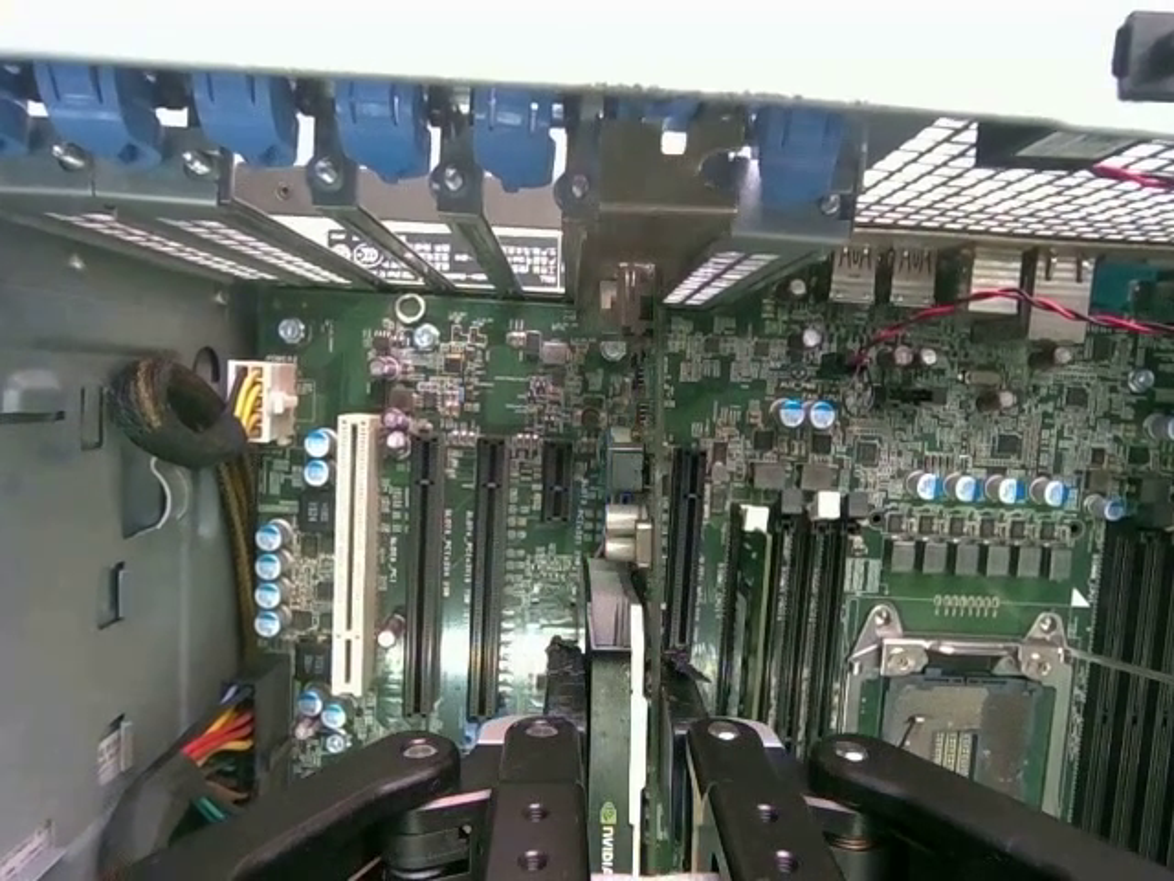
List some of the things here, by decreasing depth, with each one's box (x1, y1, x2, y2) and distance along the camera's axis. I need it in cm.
green motherboard: [259, 286, 1174, 817]; 22.7 cm
multicolored wire bundle: [182, 703, 253, 822]; 20.3 cm
multicolored wire bundle: [229, 369, 262, 437]; 19.9 cm
multicolored wire bundle: [853, 288, 1174, 367]; 19.6 cm
black cable bundle: [110, 358, 248, 468]; 16.4 cm

